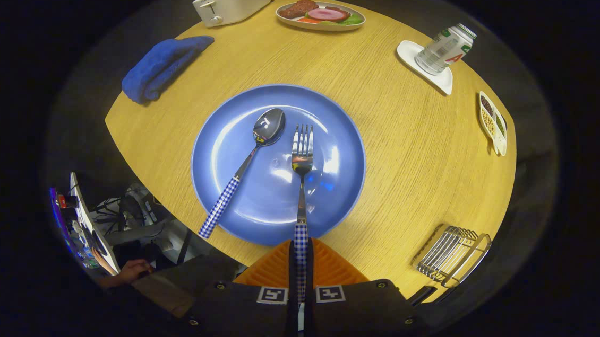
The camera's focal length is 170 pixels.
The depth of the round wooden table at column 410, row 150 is 219 mm.
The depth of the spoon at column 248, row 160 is 199 mm.
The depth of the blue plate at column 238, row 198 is 201 mm.
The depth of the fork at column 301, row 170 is 189 mm.
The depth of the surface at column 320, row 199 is 200 mm.
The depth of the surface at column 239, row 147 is 208 mm.
